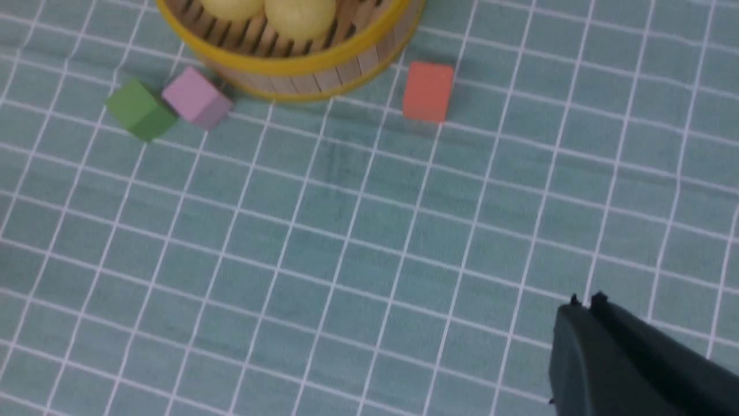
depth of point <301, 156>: 18.1in
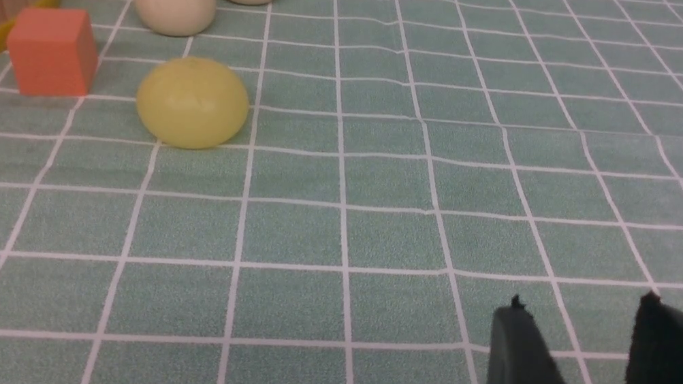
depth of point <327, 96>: 14.6in
